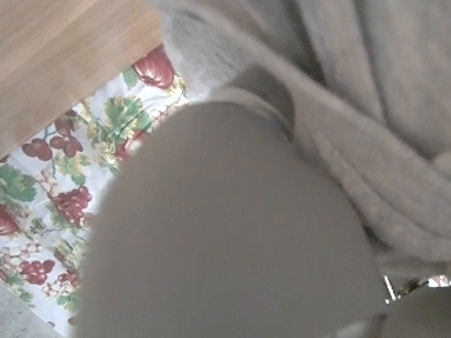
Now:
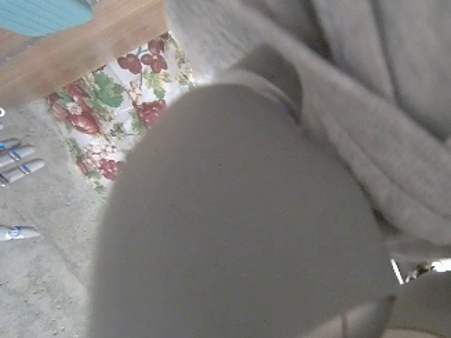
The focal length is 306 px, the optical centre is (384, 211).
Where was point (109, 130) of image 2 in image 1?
[29, 227]
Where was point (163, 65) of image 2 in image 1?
[77, 147]
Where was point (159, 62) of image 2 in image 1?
[72, 144]
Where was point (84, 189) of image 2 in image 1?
[6, 299]
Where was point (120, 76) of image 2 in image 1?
[28, 166]
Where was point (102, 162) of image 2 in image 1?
[24, 265]
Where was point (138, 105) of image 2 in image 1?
[54, 197]
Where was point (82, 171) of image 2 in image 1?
[1, 279]
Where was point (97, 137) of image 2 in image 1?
[15, 237]
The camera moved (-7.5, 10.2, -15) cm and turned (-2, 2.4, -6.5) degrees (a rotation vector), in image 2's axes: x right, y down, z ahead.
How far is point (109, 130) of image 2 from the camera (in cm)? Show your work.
Match in image 1: (29, 227)
Lens distortion: small, but non-square pixels can throw off triangulation
Depth: about 71.2 cm
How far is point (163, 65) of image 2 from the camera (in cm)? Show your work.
Match in image 1: (77, 147)
Lens distortion: small, but non-square pixels can throw off triangulation
Depth: about 68.0 cm
